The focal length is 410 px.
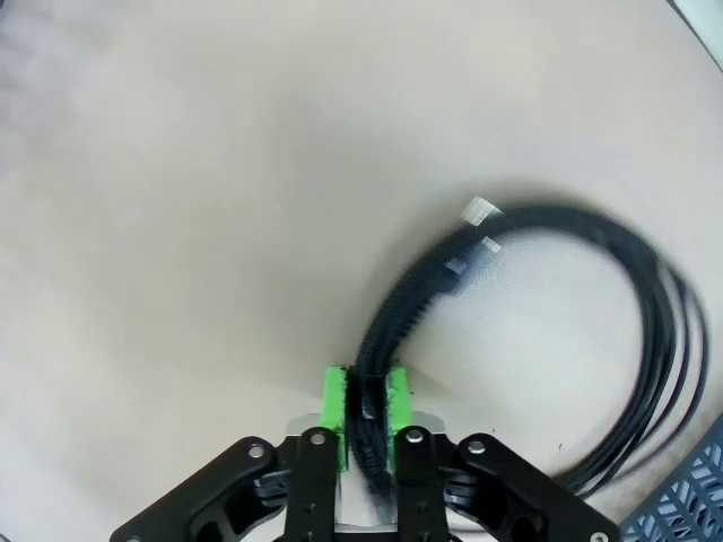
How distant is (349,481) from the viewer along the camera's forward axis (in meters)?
0.170

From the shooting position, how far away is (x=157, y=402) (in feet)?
0.547

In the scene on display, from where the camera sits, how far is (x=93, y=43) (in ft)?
0.389

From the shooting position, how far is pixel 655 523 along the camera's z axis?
0.185 metres

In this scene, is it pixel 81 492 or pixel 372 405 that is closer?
pixel 372 405

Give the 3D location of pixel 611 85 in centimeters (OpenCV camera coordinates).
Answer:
(9.9, -7.7, 12.9)

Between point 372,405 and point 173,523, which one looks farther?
point 372,405

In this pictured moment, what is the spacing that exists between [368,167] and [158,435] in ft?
0.516

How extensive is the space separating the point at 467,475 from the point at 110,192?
0.517 feet

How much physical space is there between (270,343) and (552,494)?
116 mm

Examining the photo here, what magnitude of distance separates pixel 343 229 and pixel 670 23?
176 millimetres

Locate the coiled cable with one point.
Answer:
(565, 340)

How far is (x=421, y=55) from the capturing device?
0.416ft

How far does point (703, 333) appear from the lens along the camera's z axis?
16.4 cm

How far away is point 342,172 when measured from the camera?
13.9 cm

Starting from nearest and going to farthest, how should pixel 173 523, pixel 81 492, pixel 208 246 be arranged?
pixel 173 523 → pixel 208 246 → pixel 81 492

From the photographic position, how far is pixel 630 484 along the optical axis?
0.641ft

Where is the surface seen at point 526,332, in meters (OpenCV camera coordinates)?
(0.068, 0.022, 0.159)
